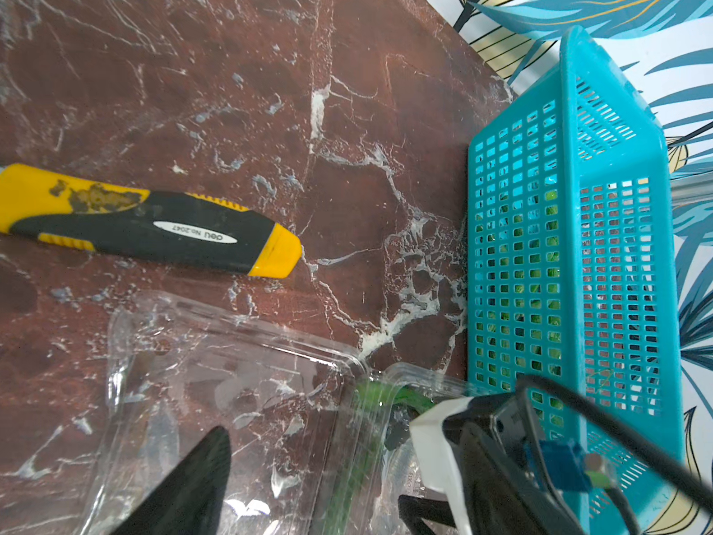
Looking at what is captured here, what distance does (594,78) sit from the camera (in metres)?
0.264

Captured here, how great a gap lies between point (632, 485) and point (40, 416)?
0.448 meters

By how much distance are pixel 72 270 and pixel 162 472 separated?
0.104 meters

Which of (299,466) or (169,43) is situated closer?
(169,43)

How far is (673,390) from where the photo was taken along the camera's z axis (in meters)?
0.341

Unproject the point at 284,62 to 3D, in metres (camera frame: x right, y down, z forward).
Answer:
(-0.050, -0.131, 0.204)

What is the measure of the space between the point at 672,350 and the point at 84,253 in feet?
1.712

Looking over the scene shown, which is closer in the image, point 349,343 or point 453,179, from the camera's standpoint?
point 349,343

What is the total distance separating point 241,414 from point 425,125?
266 millimetres

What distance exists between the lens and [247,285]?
18.2 cm

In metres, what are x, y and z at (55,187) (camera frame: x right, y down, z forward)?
(-0.127, -0.032, 0.121)

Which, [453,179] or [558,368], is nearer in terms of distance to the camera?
[558,368]

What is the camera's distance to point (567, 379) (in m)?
0.208

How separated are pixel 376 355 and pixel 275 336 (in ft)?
0.276

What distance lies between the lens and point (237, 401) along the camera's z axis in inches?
6.90

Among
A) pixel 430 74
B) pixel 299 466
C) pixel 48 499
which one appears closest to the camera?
pixel 48 499

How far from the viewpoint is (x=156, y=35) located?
160 mm

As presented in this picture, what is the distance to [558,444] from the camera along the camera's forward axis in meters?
0.134

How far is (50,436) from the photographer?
0.128m

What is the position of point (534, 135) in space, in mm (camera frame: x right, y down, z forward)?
(140, -97, 245)

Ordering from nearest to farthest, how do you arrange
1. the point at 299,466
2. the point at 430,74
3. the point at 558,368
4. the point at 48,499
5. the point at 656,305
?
the point at 48,499
the point at 299,466
the point at 558,368
the point at 430,74
the point at 656,305

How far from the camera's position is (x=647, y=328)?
1.195ft

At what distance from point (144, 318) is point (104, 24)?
0.462 ft
